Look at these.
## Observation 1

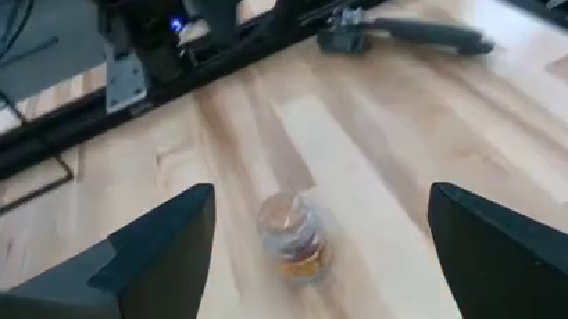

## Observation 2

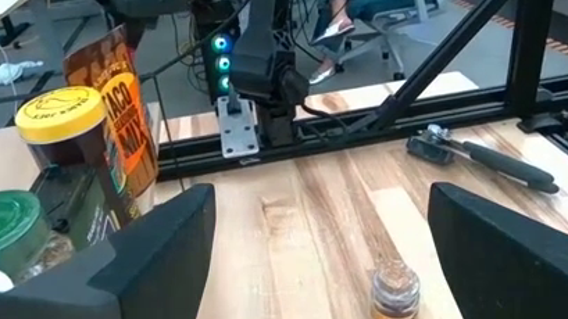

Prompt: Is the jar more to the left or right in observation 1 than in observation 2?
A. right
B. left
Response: B.

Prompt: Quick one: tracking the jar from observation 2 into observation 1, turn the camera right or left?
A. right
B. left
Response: B.

